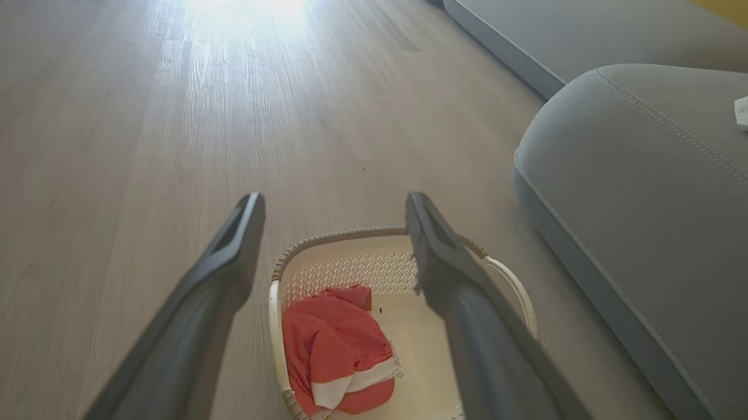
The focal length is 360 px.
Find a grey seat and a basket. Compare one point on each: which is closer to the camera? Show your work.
Grey seat: pixel (666, 198), depth ≈ 45.2 cm
Basket: pixel (362, 256), depth ≈ 50.1 cm
Comparison: 45.2 < 50.1
Closer to the camera: grey seat
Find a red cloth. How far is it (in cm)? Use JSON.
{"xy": [339, 353], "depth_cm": 41.9}
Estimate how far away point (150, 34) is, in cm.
111.0
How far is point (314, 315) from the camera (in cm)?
45.2
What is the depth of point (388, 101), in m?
1.036
